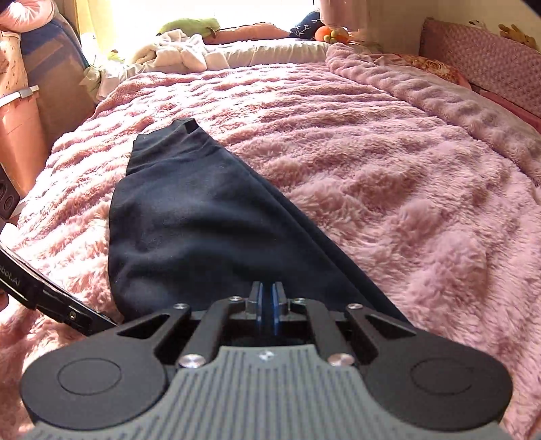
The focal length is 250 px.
(1) Say whether the surface at 417,50 is located less than 53 centimetres from the camera that shot this.
Solution: No.
(2) Going by depth from the camera, is the surface at 252,30 the nearer one relative to the surface at 125,412?
Solution: No.
(3) Along the viewing direction, how far away is the surface at 340,33? Report lengths in cm.
Solution: 114.7 centimetres.
(4) What depth would a depth sensor at the camera report for the surface at 320,132? Report lengths in cm.
Solution: 33.1 centimetres.
(5) Distance from the surface at 417,50 to the surface at 125,412? Report lengths in cm.
Solution: 219.7 centimetres.
